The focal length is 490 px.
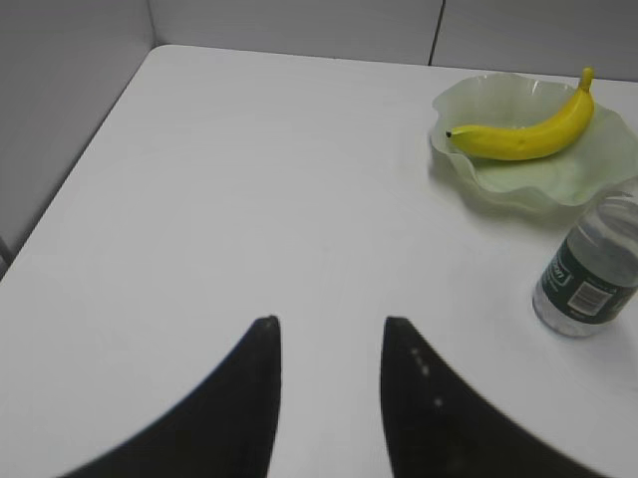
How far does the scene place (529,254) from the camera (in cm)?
46.2

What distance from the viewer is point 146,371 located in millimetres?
365

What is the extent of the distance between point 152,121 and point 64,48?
11.8cm

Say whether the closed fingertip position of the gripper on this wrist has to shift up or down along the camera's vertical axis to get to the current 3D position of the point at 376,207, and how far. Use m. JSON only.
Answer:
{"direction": "up", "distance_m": 0.045}

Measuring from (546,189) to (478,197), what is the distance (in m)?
0.08

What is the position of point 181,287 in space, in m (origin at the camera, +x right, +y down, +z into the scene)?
(-0.117, 0.056, 0.418)

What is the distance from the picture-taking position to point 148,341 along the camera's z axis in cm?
38.2

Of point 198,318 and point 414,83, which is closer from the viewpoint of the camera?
point 198,318

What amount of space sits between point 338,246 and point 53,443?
265 millimetres

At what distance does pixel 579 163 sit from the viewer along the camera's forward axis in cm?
54.9

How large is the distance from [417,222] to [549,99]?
9.55 inches

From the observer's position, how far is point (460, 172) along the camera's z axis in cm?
51.3

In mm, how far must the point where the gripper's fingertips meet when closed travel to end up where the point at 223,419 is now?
48

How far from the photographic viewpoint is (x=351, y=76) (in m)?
0.67

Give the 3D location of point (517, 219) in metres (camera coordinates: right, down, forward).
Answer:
(0.199, -0.002, 0.494)

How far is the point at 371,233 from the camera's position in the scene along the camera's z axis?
0.47 meters

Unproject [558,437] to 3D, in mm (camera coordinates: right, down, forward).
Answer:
(168, 152, 347)

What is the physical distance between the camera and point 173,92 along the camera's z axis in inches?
24.54

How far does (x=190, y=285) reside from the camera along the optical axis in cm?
42.0

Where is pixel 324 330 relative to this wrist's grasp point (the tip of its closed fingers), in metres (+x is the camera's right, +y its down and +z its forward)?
(0.002, 0.056, 0.276)

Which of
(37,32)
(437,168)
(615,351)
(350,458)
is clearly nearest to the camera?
(350,458)

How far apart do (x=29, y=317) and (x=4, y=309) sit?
0.077 ft

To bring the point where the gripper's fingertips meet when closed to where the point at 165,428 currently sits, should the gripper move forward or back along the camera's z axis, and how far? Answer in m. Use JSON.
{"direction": "back", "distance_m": 0.048}

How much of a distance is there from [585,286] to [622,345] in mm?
86

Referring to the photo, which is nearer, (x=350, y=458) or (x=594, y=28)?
(x=350, y=458)

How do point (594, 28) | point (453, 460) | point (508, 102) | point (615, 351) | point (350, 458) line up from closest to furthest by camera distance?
point (453, 460), point (350, 458), point (615, 351), point (508, 102), point (594, 28)

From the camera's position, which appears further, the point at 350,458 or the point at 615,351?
the point at 615,351
